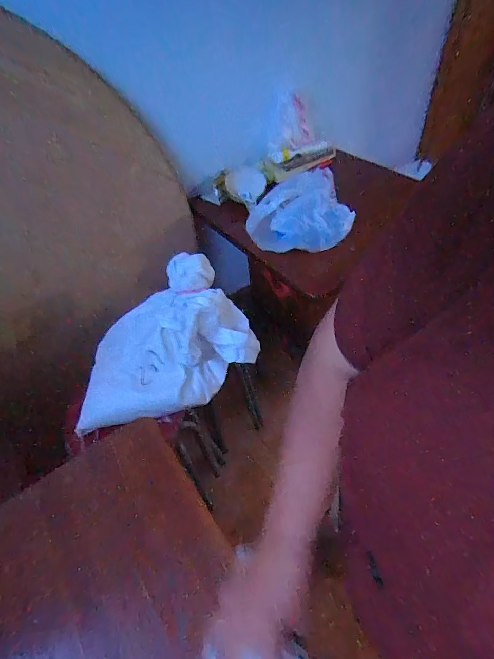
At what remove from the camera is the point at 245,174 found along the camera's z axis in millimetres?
1098

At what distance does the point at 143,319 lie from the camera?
30.93 inches

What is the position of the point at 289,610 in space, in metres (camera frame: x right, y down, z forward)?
(0.041, 0.272, 0.331)

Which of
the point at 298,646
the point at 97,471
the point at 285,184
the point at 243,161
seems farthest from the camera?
the point at 243,161

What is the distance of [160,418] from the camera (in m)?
0.789

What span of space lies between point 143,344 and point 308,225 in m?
0.511

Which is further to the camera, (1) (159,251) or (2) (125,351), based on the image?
(1) (159,251)

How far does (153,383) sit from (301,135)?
3.092 feet

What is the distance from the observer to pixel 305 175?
94.4 cm

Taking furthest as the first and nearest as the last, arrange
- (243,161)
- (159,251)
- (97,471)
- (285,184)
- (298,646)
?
(159,251) → (243,161) → (285,184) → (97,471) → (298,646)

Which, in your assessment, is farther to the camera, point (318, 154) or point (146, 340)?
point (318, 154)

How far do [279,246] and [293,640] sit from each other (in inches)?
30.78

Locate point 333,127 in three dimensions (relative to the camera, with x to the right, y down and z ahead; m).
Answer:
(0.287, -0.674, 1.170)

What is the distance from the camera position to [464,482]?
1.034 feet

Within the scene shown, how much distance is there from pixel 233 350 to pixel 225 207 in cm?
67.6

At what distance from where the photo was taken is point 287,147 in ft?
3.887

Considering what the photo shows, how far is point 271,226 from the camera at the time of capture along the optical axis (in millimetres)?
896

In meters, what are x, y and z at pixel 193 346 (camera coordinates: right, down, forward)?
(-0.106, 0.035, 0.696)

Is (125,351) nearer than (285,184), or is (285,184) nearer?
(125,351)

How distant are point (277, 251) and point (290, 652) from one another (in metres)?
0.794

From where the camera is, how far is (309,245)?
36.93 inches

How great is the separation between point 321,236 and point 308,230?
0.158 ft

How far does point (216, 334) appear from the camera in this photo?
28.03 inches
